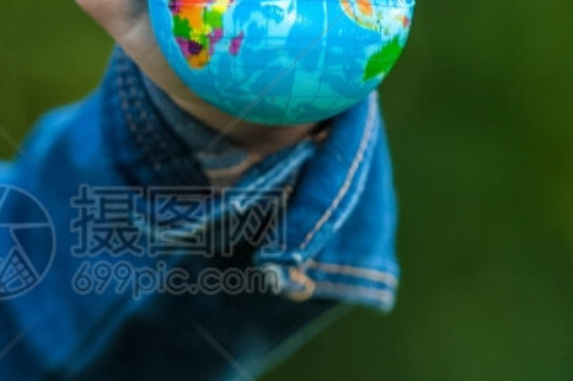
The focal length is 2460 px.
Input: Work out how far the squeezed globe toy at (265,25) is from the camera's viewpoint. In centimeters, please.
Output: 63.4
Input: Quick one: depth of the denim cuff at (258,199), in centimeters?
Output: 67.6
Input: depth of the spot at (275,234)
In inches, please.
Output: 26.9
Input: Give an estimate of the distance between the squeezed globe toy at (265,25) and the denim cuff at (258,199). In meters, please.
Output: 0.060
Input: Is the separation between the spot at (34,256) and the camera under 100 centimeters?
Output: Yes
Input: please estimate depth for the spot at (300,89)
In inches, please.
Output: 25.2
